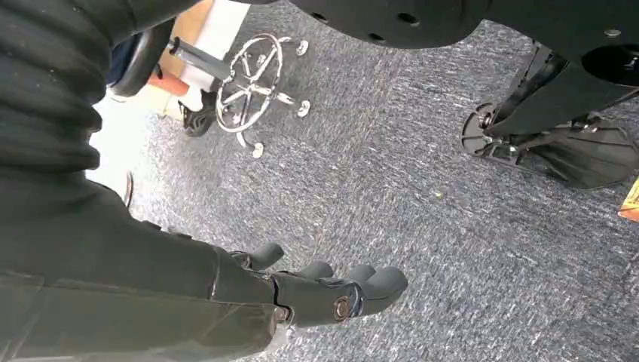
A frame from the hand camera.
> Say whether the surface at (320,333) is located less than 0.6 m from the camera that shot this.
No
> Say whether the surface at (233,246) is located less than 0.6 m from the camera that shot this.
No
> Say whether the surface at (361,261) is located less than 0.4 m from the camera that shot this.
No
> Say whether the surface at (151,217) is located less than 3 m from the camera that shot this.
Yes
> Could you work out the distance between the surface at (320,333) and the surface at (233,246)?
About 43.7 cm apart.
